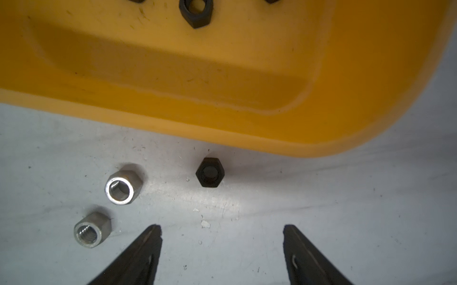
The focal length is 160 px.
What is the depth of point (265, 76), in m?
0.122
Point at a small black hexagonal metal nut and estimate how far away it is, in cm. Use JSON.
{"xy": [210, 173], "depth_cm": 13.4}
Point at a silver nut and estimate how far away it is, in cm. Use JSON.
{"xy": [92, 229], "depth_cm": 13.9}
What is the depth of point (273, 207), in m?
0.142
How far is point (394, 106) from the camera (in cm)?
6.4
